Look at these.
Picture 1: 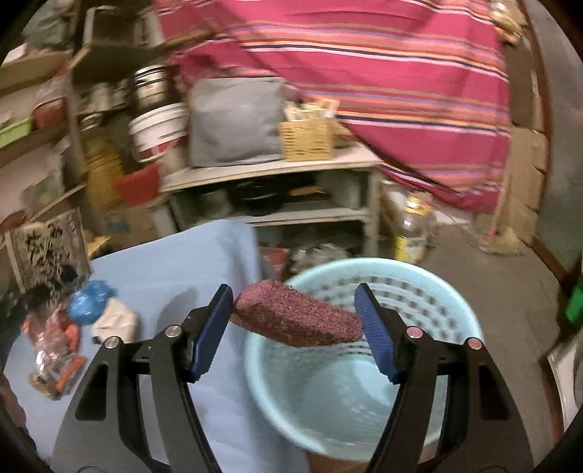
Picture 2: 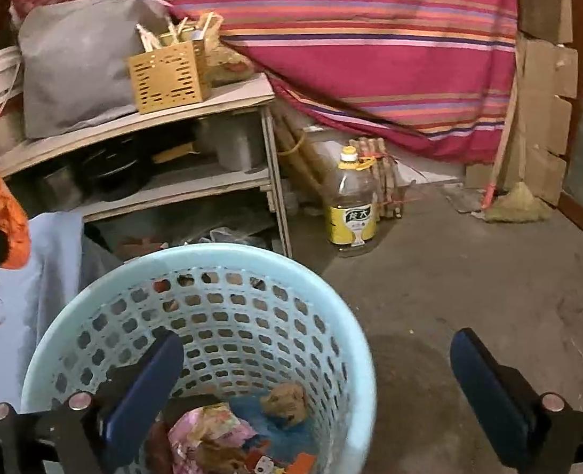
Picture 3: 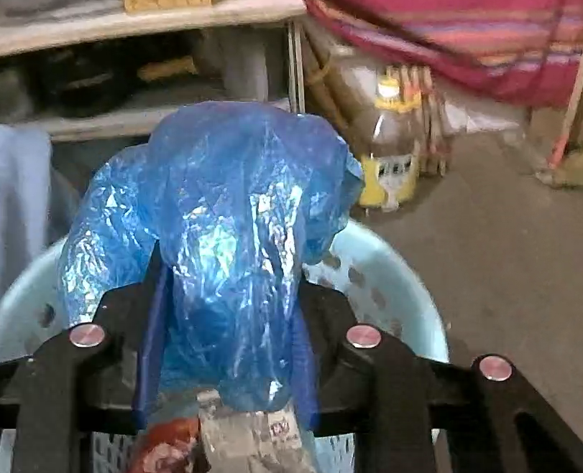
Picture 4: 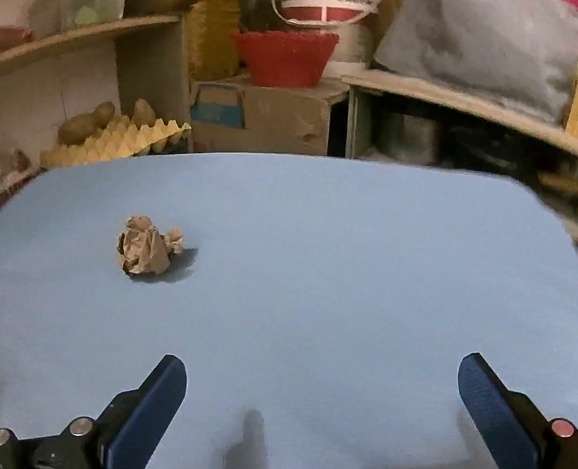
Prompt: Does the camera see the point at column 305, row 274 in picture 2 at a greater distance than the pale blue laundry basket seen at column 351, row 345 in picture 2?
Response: Yes.

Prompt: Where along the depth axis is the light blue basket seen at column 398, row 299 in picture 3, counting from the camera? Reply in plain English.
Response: The picture puts the light blue basket seen at column 398, row 299 in picture 3 at a depth of 257 mm.

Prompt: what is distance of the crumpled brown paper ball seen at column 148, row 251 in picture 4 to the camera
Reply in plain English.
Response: The estimated depth of the crumpled brown paper ball seen at column 148, row 251 in picture 4 from the camera is 216 mm.

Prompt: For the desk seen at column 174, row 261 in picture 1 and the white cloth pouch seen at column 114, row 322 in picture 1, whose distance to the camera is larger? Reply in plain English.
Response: Of the desk seen at column 174, row 261 in picture 1 and the white cloth pouch seen at column 114, row 322 in picture 1, the camera is farther from the desk.

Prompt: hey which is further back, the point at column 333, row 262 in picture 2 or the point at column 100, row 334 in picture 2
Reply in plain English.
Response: Of the pair the point at column 333, row 262 in picture 2 and the point at column 100, row 334 in picture 2, the one farther out is the point at column 333, row 262 in picture 2.

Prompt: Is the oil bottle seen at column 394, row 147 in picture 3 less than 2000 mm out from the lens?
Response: Yes.

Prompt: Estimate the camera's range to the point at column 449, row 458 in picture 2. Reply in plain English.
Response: The point at column 449, row 458 in picture 2 has a depth from the camera of 509 mm.

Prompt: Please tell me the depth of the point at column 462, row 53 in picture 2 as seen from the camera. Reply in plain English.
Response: From the lens, the point at column 462, row 53 in picture 2 is about 905 mm away.

